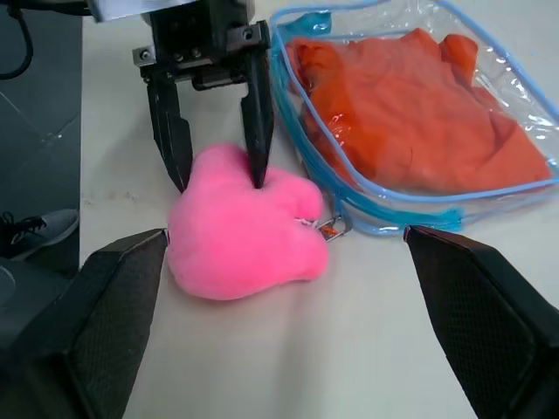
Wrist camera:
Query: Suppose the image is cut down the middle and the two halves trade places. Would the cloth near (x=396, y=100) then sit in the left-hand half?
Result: yes
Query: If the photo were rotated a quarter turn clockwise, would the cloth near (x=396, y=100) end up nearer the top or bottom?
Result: bottom
